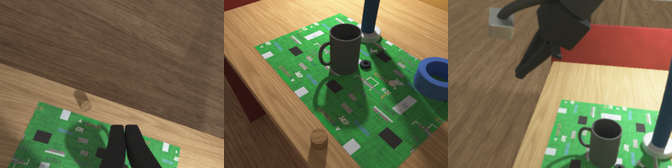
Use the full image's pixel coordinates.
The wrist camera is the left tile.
gap fingertips the cylinder: 0.313 meters
